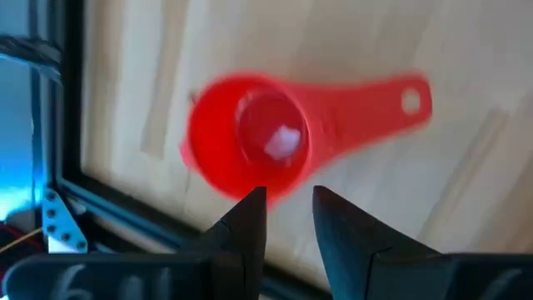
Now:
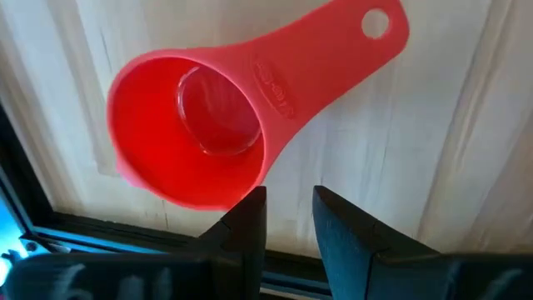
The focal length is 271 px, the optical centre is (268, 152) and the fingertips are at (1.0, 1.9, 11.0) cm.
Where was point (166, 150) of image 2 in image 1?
[219, 145]
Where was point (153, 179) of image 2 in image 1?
[206, 167]
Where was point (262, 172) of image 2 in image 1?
[297, 182]
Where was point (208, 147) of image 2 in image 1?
[247, 153]
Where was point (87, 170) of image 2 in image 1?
[129, 145]
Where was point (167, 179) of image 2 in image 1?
[215, 170]
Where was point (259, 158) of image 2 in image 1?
[293, 170]
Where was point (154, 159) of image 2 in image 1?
[209, 150]
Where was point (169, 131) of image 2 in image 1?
[225, 131]
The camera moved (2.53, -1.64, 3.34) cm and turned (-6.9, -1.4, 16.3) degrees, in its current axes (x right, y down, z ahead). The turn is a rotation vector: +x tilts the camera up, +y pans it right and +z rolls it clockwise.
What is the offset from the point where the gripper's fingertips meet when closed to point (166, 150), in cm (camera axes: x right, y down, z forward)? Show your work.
Same point in image 1: (219, 145)
Lens distortion: small
Corrected for the turn = (219, 145) rotated by (6.9, 1.4, -16.3) degrees = (221, 126)
Parallax in x = 221 - 166 = 55 px
Pixels from centre = 221 - 268 = -47 px
Depth = (focal length * move right - pixels from centre * move ahead) / parallax = (271 * 2.53 - (-47) * 3.34) / 55 = (685.63 - (-156.98)) / 55 = 842.61 / 55 = 15.3 cm
Right of the camera = (x - centre x) * depth / focal length = (166 - 268) * 15.3 / 271 = -5.8 cm
Down from the camera = (y - centre y) * depth / focal length = (150 - 152) * 15.3 / 271 = -0.1 cm
From the fingertips = (right, down, depth) - fingertips = (-5.8, -0.1, 15.3) - (1.0, 1.9, 11.0) = (-6.8, -2.0, 4.3) cm
Between the fingers? no
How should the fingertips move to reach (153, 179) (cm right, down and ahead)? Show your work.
Same point in image 1: (206, 167)
Lens distortion: small
Corrected for the turn = (206, 167) rotated by (6.9, 1.4, -16.3) degrees = (215, 151)
Parallax in x = 215 - 153 = 62 px
Pixels from centre = 215 - 268 = -53 px
Depth = (focal length * move right - pixels from centre * move ahead) / parallax = (271 * 2.53 - (-53) * 3.34) / 62 = (685.63 - (-177.02)) / 62 = 862.65 / 62 = 13.9 cm
Right of the camera = (x - centre x) * depth / focal length = (153 - 268) * 13.9 / 271 = -5.9 cm
Down from the camera = (y - centre y) * depth / focal length = (179 - 152) * 13.9 / 271 = 1.4 cm
From the fingertips = (right, down, depth) - fingertips = (-5.9, 1.4, 13.9) - (1.0, 1.9, 11.0) = (-6.9, -0.5, 2.9) cm
Between the fingers? no
